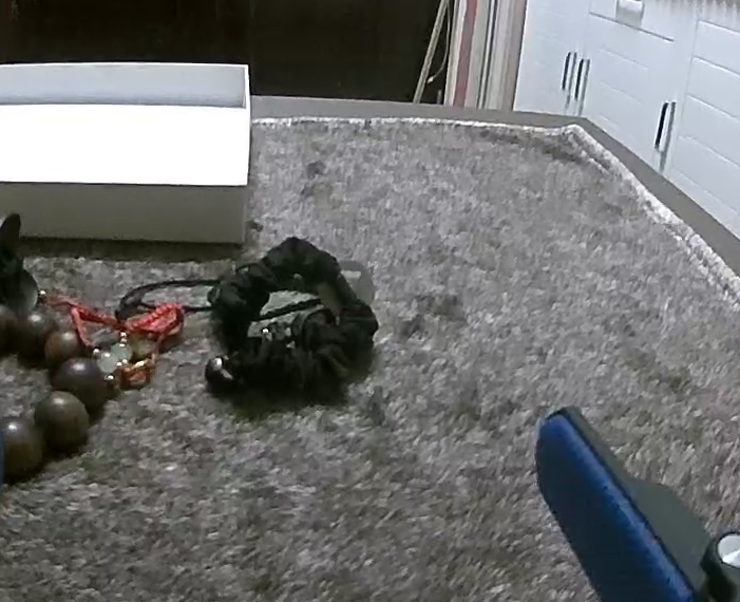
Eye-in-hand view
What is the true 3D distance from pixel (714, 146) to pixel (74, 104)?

96.6 cm

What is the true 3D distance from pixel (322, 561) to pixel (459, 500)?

5.2 cm

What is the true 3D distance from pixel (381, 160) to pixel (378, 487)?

29.4 cm

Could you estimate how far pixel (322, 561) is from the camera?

18.4 cm

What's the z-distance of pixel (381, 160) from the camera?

45.7 cm

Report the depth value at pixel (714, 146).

96.6 cm

